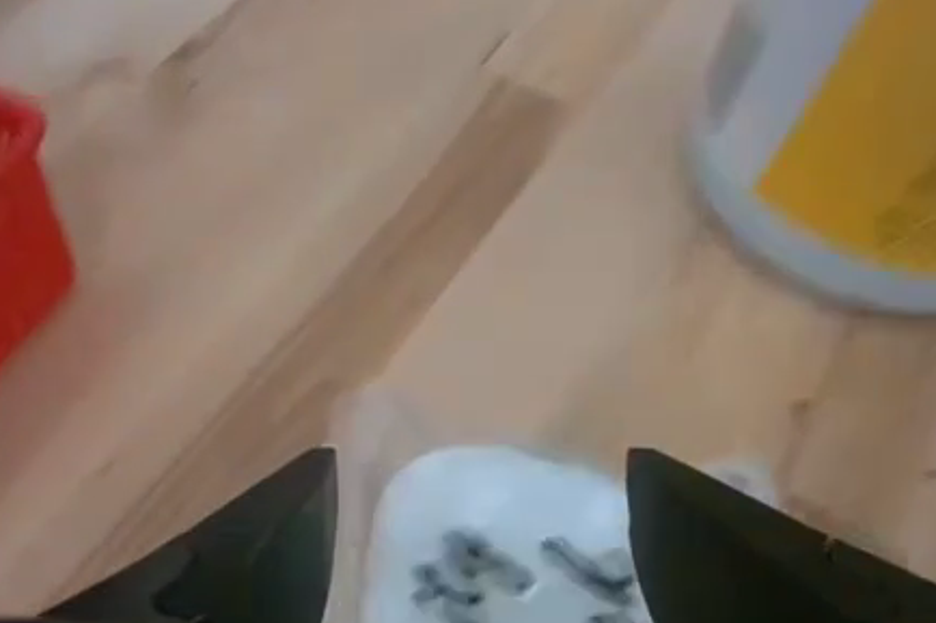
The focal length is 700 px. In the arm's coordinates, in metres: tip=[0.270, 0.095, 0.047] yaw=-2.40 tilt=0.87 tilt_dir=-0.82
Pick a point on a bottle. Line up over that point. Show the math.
Bottle: pixel (902, 154)
Where the gripper would land: (480, 564)
Gap right in the image ≈ 0.092 m
Gap up in the image ≈ 0.074 m
Image right, in the arm's axes = (cos(yaw), sin(yaw)) = (cos(-2.40), sin(-2.40)) = (-0.737, -0.675)
Image up, in the arm's axes = (-sin(yaw), cos(yaw)) = (0.675, -0.737)
Move = gap right × image right + gap up × image up = 0.092 × (-0.737, -0.675) + 0.074 × (0.675, -0.737) = (-0.018, -0.117) m
Target = tip + move = (0.270, 0.095) + (-0.018, -0.117) = (0.252, -0.022) m
Distance to move = √((-0.018)² + (-0.117)²) = 0.118 m
Lined up before the move (within 0.02 m)? 0.118 ≥ 0.02, so no
